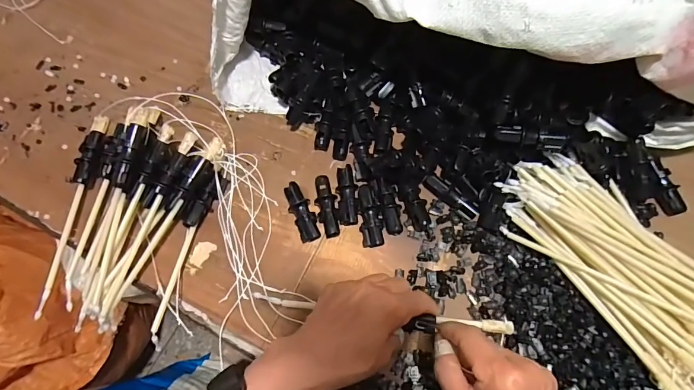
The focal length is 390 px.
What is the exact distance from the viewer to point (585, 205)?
384mm

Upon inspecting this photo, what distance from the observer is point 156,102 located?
43.0 cm

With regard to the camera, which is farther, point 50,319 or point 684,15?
point 50,319

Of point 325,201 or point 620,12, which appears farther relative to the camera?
point 325,201

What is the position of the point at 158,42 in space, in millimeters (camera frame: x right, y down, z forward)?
(-244, -197, 501)

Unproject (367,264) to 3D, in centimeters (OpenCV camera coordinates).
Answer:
(2.2, 7.5, 41.5)

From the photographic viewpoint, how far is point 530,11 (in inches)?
11.65

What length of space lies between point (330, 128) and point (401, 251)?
16.1 centimetres

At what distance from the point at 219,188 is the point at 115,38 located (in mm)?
268

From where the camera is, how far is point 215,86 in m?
0.430

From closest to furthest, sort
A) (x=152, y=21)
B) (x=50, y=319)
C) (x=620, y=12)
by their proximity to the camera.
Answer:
(x=620, y=12)
(x=152, y=21)
(x=50, y=319)

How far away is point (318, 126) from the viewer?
45.4 cm

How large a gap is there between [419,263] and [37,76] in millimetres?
516

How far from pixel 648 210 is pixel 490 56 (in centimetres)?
24.3

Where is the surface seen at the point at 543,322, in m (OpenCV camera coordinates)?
(0.192, 0.125, 0.378)

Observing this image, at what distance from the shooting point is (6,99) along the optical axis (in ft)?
1.554

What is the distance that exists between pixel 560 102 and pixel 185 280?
455mm

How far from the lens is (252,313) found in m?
0.396

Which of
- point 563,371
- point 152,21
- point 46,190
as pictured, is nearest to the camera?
point 563,371

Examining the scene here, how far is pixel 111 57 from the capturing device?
496mm

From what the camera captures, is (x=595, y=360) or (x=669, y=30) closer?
(x=669, y=30)

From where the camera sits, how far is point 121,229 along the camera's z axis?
402mm

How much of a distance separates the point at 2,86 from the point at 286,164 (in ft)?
1.208
